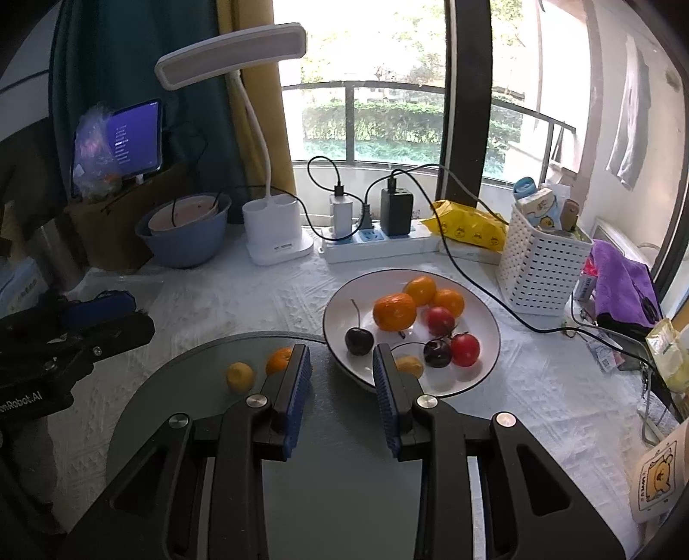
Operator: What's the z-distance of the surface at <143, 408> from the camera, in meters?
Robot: 0.184 m.
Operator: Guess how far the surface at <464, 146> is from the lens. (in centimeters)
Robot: 36.8 cm.
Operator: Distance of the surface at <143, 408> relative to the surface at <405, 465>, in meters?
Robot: 0.243 m.
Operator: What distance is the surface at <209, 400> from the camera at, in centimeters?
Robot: 20.3 cm.
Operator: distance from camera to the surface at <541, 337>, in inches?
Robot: 9.7 in.
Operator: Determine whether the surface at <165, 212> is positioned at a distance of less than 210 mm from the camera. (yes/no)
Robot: No.
